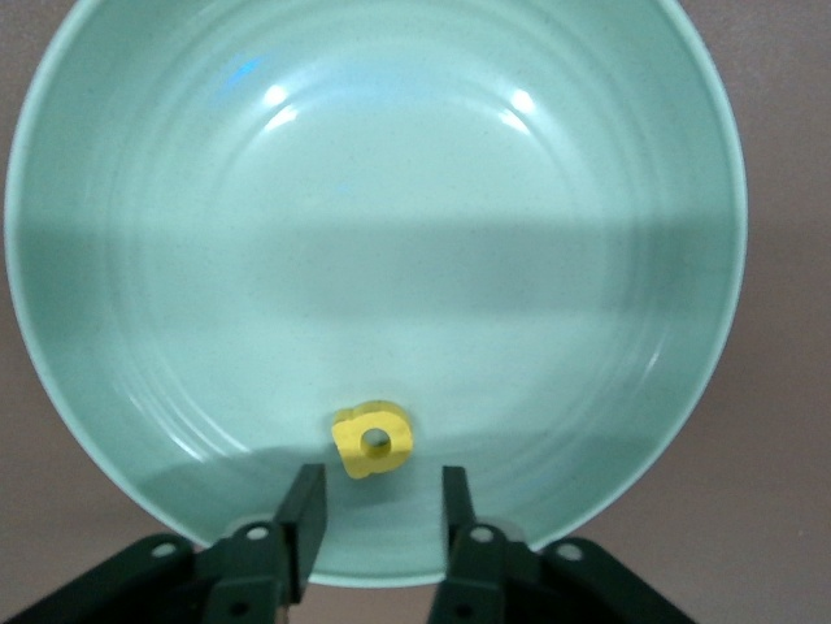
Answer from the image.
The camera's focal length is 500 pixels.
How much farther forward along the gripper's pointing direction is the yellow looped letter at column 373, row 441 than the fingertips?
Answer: 0.011 meters
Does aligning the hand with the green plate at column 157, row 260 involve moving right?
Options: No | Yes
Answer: No
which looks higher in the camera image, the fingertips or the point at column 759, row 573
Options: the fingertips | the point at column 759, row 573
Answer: the fingertips
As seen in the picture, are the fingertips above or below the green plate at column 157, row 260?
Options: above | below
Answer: below
